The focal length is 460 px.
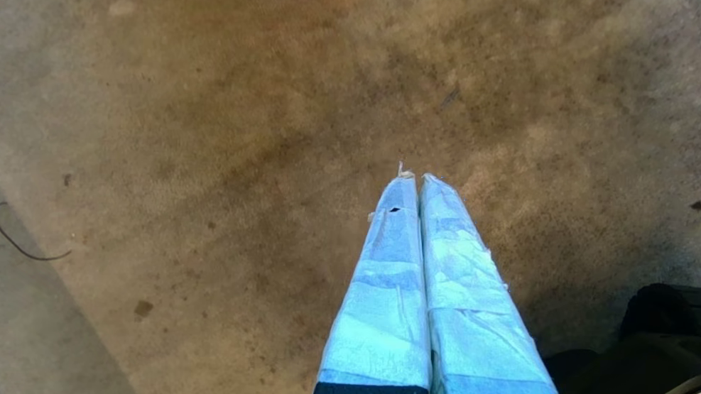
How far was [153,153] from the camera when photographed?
53.3 centimetres

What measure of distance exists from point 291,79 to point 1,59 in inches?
12.66

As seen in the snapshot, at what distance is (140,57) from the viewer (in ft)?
1.703

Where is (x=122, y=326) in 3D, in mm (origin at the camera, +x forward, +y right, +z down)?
(568, -278, 159)

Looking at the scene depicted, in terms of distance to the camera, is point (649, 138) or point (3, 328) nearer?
point (649, 138)

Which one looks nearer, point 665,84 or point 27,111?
point 665,84

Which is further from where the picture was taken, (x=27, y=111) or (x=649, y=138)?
(x=27, y=111)

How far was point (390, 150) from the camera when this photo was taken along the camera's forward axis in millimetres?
518

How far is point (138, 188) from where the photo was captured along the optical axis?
0.541 m

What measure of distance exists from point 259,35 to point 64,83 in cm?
22.5

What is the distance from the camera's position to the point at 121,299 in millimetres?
563

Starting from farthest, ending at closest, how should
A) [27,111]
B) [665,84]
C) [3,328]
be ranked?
[3,328] → [27,111] → [665,84]

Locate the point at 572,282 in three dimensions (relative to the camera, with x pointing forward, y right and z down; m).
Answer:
(0.529, 0.264, 0.102)

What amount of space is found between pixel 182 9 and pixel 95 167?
0.671 ft

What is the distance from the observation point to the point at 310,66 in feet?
1.672

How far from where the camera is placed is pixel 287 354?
55.9 cm

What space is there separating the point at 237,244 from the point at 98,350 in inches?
8.95

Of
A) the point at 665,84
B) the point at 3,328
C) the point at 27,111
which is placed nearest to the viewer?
the point at 665,84

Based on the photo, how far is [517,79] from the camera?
500mm

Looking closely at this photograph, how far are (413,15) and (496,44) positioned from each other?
0.313 feet

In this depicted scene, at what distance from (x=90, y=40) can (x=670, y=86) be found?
638 millimetres

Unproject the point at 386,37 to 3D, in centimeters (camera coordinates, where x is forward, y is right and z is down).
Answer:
(50.1, 4.0, -17.2)

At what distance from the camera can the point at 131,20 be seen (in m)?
0.514
